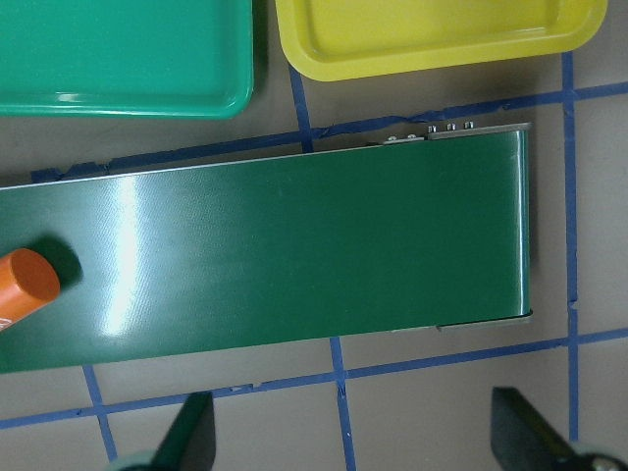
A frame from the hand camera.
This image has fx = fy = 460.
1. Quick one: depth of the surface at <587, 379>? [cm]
Around 46.9 centimetres
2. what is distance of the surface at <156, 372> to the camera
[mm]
Around 454 millimetres
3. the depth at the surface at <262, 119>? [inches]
Around 15.8 inches
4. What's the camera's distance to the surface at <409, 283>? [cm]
Around 36.4 centimetres
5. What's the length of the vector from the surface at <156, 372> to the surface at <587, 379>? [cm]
Around 43.9 centimetres
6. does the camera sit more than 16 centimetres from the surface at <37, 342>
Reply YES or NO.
YES
